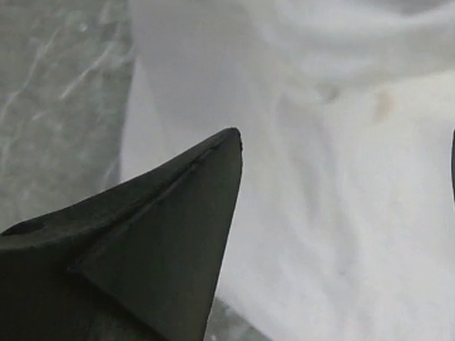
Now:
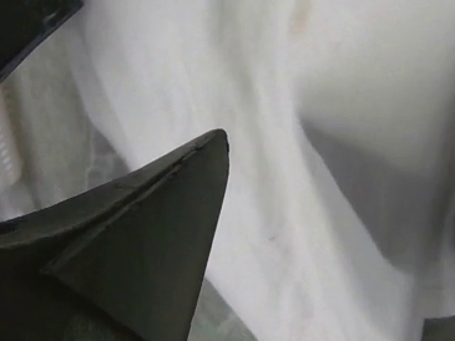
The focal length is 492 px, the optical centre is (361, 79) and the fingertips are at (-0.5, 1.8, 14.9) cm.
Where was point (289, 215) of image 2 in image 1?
[357, 252]
